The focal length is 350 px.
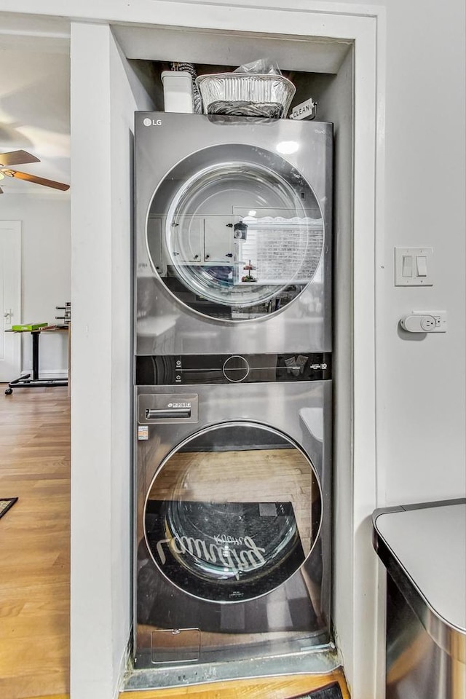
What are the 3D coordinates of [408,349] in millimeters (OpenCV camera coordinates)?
(523, -1, 1055)

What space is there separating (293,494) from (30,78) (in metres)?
3.00

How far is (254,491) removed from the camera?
45.1 inches

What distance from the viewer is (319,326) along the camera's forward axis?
3.67 ft

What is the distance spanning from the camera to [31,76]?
2342mm

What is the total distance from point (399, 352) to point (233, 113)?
877 mm

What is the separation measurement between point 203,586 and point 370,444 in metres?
0.68

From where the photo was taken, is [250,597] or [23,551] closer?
[250,597]

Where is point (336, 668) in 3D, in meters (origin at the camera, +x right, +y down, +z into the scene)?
(0.32, 1.00, 1.11)

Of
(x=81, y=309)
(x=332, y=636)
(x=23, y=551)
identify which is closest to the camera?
(x=81, y=309)

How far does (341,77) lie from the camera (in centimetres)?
108

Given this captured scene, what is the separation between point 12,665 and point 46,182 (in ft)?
12.1

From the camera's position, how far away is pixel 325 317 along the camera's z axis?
1119 mm

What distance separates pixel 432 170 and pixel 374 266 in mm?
339

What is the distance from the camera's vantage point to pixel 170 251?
1.06m

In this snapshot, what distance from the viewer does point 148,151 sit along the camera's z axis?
1.04 meters

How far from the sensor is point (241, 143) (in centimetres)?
106

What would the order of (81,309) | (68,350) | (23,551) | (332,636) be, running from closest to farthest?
(81,309), (332,636), (23,551), (68,350)

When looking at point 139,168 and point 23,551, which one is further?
point 23,551

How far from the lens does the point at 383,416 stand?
3.38ft

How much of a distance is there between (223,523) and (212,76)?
4.46 feet

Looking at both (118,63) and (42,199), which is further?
(42,199)

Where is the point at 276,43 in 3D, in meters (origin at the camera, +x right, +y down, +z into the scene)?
(0.12, -0.85, 0.99)
